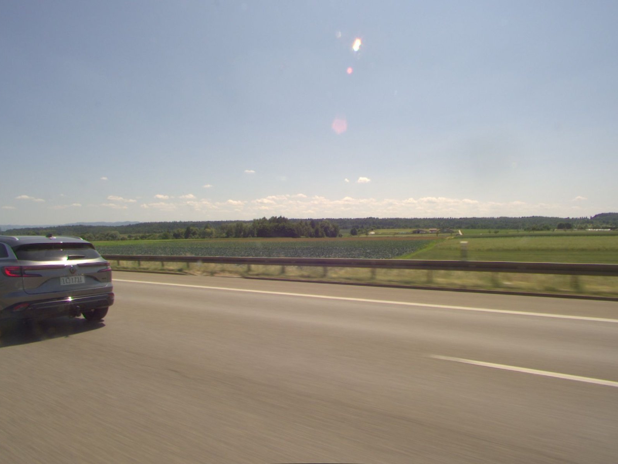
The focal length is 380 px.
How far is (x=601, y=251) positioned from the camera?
5267cm

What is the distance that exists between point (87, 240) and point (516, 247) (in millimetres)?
64538

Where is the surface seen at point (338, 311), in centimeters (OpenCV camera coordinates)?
(65, 167, 823)

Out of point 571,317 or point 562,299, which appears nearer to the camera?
point 571,317

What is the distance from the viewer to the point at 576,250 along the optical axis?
54.3 m

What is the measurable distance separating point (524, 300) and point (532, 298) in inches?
21.8

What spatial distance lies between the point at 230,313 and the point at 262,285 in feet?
16.6

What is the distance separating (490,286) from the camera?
36.1 feet

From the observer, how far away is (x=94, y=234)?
701cm

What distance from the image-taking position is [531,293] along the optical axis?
1006 centimetres

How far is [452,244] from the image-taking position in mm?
72583

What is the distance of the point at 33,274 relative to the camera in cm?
533

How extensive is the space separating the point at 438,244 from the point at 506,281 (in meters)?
62.9

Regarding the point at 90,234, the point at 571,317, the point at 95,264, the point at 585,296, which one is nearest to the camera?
the point at 95,264

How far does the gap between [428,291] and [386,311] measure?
11.9 feet

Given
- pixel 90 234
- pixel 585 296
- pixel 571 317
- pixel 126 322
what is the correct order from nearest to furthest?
pixel 90 234 < pixel 126 322 < pixel 571 317 < pixel 585 296

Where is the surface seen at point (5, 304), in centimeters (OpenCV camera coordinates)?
(-453, 104, 574)

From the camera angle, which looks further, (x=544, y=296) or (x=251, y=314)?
(x=544, y=296)

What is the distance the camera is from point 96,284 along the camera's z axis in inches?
218

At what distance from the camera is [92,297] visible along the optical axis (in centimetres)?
548

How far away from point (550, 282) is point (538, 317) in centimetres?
420

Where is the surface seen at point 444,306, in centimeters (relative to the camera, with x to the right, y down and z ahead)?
(315, 165, 870)

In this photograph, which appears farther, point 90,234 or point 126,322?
point 126,322
